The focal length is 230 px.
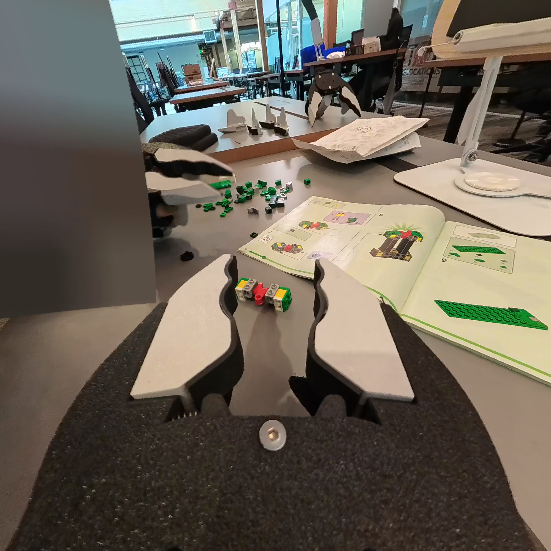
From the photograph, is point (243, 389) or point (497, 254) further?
point (497, 254)

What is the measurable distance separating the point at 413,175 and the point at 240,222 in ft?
0.99

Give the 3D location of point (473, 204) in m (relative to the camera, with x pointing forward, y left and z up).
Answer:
(0.303, -0.259, 0.093)

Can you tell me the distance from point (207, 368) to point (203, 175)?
264mm

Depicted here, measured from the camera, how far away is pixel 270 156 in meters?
0.58

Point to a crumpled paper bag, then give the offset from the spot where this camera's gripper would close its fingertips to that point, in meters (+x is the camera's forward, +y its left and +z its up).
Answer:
[366,138], offset (0.293, -0.172, 0.248)

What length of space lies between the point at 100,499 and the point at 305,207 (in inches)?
14.09

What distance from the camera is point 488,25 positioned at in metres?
0.26

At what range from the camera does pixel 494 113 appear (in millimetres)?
2974

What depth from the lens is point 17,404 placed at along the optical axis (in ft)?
0.58

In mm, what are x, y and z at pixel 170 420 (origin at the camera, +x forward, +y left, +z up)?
(56, 26, -36)

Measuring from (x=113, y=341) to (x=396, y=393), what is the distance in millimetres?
235

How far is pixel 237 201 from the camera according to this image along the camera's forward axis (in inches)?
15.66

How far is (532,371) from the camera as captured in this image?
5.84 inches

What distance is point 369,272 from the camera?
0.21 meters

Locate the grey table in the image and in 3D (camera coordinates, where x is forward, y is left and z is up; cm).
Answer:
(487, 403), at (14.1, -12.9, -7.8)

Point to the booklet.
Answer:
(417,268)

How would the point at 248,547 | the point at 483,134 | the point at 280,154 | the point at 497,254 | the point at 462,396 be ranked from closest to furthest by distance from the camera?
the point at 248,547 < the point at 462,396 < the point at 497,254 < the point at 280,154 < the point at 483,134

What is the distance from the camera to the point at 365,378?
0.07m
